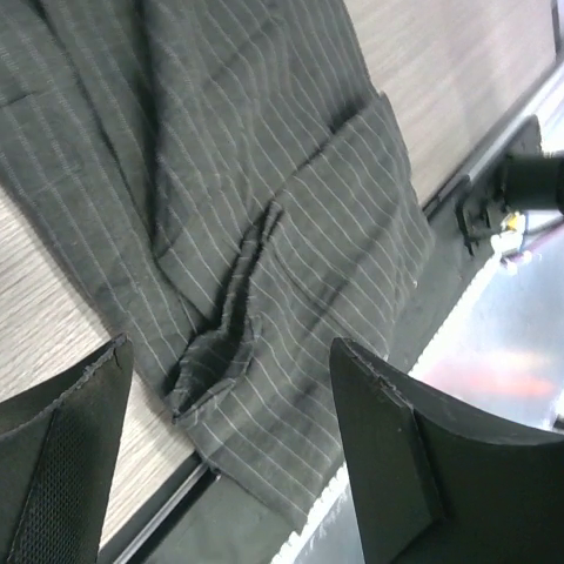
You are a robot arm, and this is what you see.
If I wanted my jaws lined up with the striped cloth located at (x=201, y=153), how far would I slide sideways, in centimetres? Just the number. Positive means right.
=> -1.9
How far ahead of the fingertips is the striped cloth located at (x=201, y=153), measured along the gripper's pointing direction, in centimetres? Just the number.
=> 12.8
